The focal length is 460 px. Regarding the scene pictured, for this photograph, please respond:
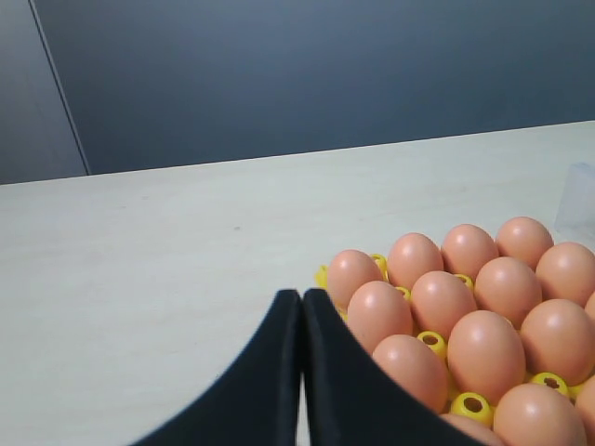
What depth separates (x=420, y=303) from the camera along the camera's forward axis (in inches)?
11.57

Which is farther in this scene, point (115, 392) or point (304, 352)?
point (115, 392)

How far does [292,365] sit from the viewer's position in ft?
0.271

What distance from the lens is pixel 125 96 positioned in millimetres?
910

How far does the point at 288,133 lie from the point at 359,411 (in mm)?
925

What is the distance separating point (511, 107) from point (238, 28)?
0.591m

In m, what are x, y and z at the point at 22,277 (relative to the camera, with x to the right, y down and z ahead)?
(-0.269, 0.074, 0.456)

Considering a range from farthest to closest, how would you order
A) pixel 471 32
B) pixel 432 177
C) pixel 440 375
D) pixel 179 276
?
pixel 471 32 → pixel 432 177 → pixel 179 276 → pixel 440 375

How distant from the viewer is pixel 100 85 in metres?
0.898

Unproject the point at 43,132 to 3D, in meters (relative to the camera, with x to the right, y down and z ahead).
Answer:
(-0.487, -0.135, 0.892)

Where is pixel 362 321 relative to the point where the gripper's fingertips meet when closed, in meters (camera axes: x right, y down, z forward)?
(0.039, 0.042, 0.165)

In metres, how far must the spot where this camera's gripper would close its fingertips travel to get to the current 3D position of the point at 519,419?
0.158

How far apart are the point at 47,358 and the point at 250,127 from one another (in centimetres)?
67.0

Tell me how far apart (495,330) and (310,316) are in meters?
0.189

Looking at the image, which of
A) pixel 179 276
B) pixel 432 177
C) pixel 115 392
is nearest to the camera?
pixel 115 392

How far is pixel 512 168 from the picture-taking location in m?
0.589

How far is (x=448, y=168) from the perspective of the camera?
60.0cm

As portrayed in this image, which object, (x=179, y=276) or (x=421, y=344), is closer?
(x=421, y=344)

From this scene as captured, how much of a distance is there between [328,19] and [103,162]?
0.551 metres

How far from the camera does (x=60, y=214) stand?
1.865 feet

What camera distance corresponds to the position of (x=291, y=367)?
3.22 inches

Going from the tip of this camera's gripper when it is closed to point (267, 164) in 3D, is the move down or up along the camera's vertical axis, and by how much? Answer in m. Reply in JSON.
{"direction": "up", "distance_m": 0.085}

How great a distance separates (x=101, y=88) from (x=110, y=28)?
4.66 inches

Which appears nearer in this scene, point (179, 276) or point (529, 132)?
point (179, 276)

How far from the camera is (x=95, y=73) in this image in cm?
88.6

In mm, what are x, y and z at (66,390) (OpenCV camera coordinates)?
(-163, 134, 329)

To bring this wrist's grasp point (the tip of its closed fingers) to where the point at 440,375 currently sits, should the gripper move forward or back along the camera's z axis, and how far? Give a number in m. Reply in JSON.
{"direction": "forward", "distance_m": 0.124}
